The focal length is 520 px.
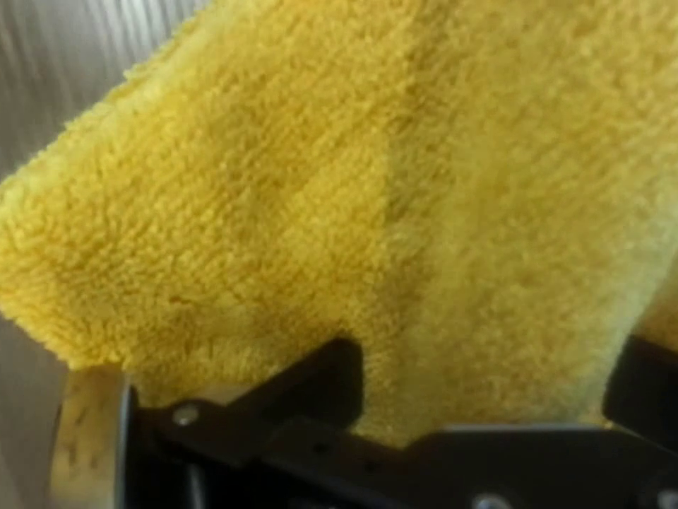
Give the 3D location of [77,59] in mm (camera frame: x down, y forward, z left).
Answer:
(-44, 123, 59)

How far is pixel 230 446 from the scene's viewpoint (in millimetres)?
86

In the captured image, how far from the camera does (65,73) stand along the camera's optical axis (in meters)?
0.12

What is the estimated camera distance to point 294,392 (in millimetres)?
108

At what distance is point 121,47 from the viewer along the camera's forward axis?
0.398 feet

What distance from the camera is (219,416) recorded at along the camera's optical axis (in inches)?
3.73

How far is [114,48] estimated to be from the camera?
0.12 metres

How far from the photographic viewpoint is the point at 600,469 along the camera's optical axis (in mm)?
76

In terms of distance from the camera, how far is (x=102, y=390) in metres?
0.10

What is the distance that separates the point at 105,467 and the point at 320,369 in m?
0.04

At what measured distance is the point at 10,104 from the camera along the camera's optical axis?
12.6cm

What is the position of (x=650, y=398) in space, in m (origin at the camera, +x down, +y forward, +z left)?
(0.033, 0.114, -0.071)

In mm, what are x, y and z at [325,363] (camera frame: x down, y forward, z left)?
(24, 117, 3)
